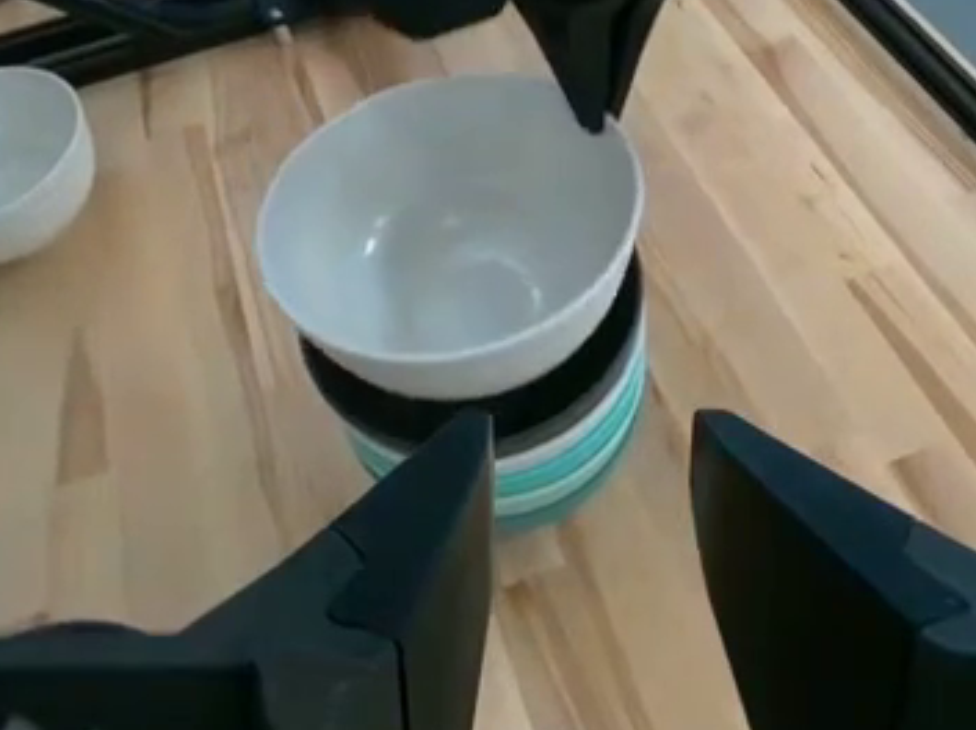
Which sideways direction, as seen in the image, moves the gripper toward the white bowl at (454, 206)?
Left.
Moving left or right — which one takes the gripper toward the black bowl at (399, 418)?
Left.
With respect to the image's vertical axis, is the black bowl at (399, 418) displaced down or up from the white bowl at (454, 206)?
Down.
